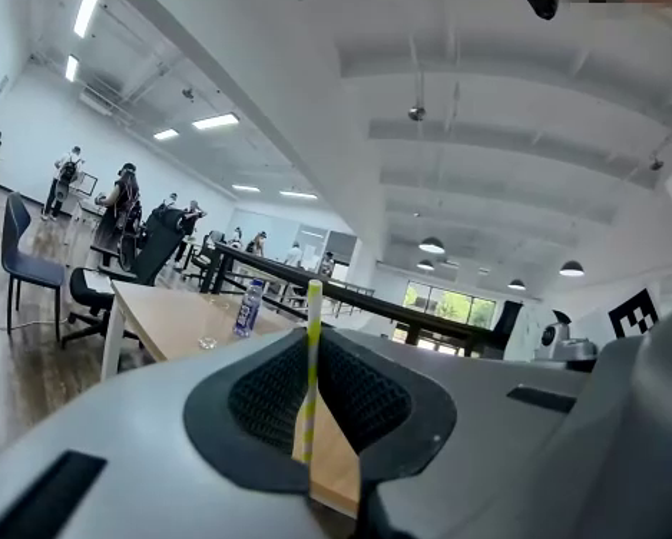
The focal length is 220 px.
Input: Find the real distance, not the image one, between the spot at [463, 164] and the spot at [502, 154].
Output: 78.6 cm
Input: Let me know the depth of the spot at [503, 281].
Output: 599.8 cm
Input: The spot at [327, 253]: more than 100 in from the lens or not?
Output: Yep
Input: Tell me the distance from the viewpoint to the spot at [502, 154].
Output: 302.9 cm
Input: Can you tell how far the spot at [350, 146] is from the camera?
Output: 317.5 cm
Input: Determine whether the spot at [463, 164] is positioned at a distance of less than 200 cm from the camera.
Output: Nope
